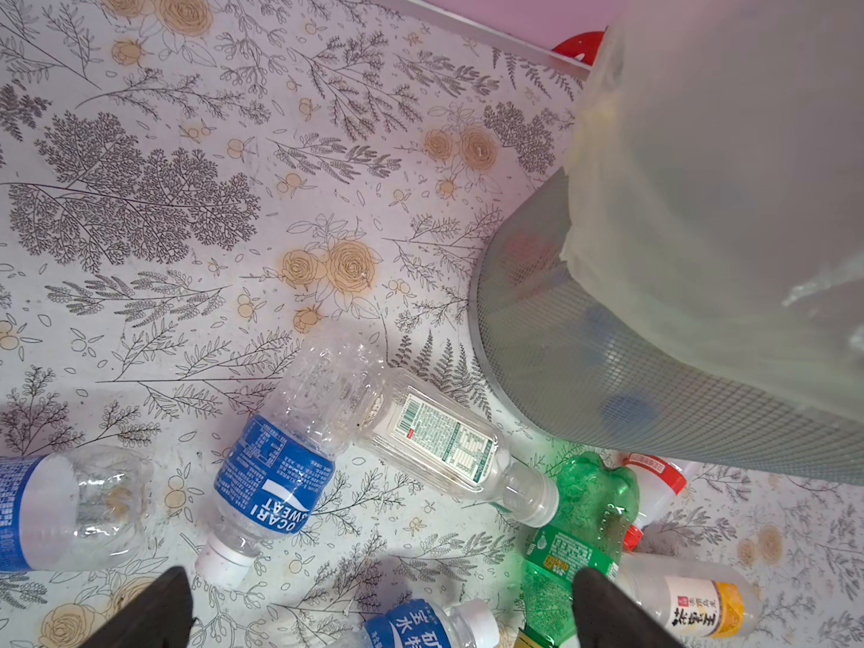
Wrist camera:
- forward gap from the fingertips along the gripper's pointing direction to the Pocari Sweat bottle at (278, 469): 11.9 centimetres.
- lateral correction for the Pocari Sweat bottle at (278, 469): 6.0 centimetres left.
- sideways move to the green bottle at (579, 540): 15.0 centimetres right.
- the green bottle at (579, 540) z-depth: 30.0 centimetres.
